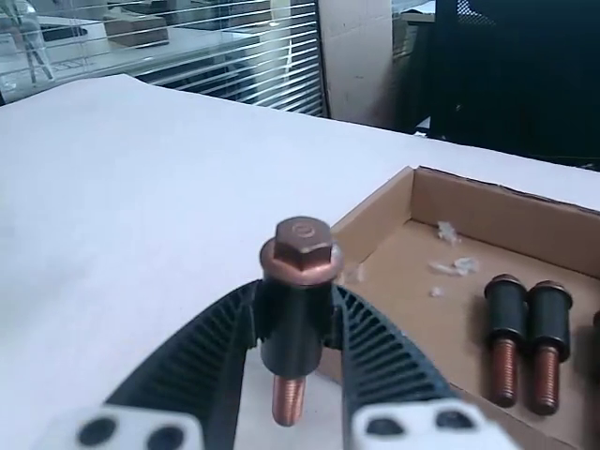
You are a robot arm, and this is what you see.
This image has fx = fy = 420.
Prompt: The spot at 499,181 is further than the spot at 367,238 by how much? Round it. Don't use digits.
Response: Ten centimetres

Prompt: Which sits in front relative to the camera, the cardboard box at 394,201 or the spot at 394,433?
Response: The spot at 394,433

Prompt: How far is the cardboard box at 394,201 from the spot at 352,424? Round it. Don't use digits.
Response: Twenty-four centimetres

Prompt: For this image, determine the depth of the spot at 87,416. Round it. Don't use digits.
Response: Seven centimetres

